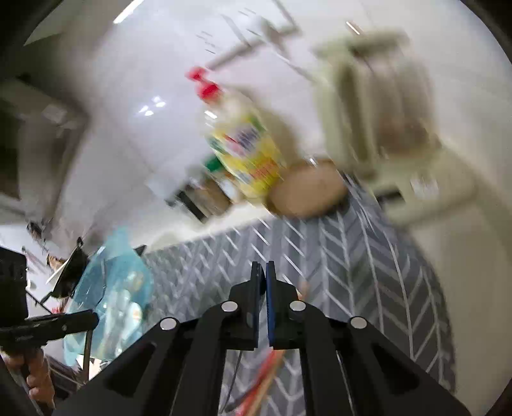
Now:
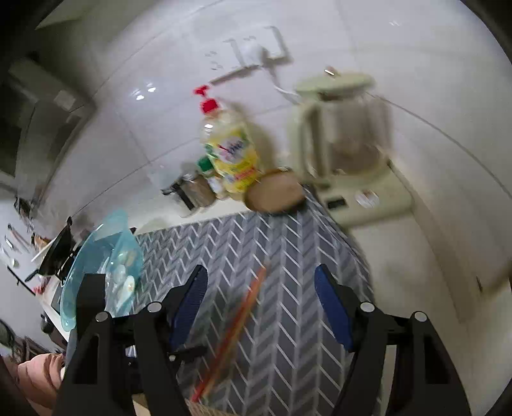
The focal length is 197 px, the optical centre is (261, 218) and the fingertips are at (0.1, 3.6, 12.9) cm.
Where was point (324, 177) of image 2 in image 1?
[369, 162]
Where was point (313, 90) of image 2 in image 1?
[341, 45]
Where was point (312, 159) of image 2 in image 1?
[351, 138]
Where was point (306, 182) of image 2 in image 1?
[348, 169]
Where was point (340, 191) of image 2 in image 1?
[391, 179]
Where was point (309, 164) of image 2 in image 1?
[349, 145]
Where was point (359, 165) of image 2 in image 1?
[408, 144]
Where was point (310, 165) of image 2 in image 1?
[351, 147]
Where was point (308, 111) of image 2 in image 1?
[341, 73]
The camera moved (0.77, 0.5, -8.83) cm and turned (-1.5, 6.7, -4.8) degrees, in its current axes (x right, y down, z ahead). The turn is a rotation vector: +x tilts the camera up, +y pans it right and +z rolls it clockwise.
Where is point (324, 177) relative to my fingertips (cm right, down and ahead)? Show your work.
Same point in image 1: (369, 162)
Lens distortion: too large to triangulate
Depth: about 30.2 cm
Right of the camera: about 10.2 cm
Down from the camera: about -6.6 cm
From the fingertips = (right, down, depth) - fingertips = (10.2, -6.6, 30.2) - (0.1, 3.6, 12.9) = (10.1, -10.2, 17.3) cm
Between the fingers? no
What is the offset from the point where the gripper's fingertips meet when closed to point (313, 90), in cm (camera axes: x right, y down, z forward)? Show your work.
Same point in image 1: (341, 45)
Lens distortion: too large to triangulate
Depth: about 21.5 cm
Right of the camera: about 6.8 cm
Down from the camera: about -17.0 cm
From the fingertips = (right, down, depth) - fingertips = (6.8, -17.0, 21.5) - (0.1, 3.6, 12.9) = (6.7, -20.6, 8.6) cm
Between the fingers? no
